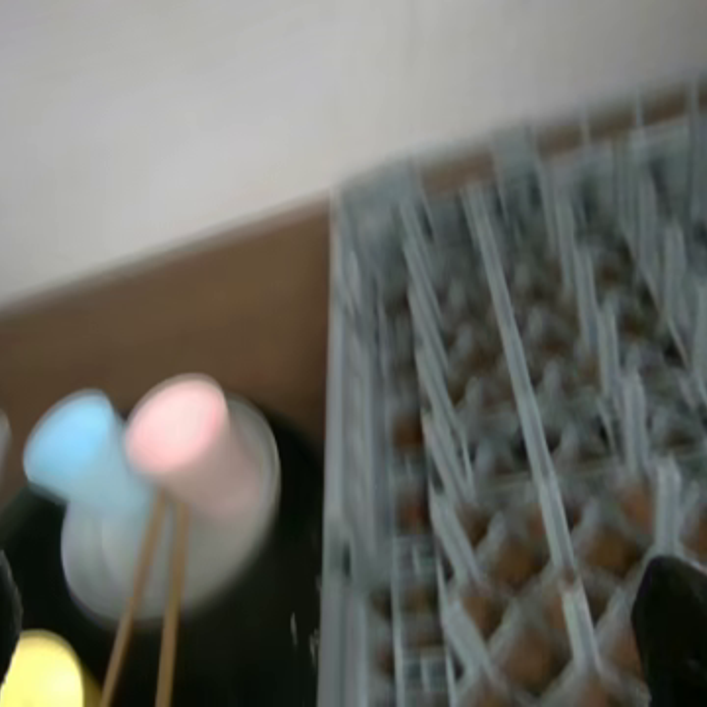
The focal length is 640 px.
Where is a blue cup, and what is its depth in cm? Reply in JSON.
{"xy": [79, 470], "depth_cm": 44.5}
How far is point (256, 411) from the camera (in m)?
0.516
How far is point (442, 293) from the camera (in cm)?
53.3
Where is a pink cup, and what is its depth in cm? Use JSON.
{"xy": [189, 452], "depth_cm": 41.7}
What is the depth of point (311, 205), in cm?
73.4
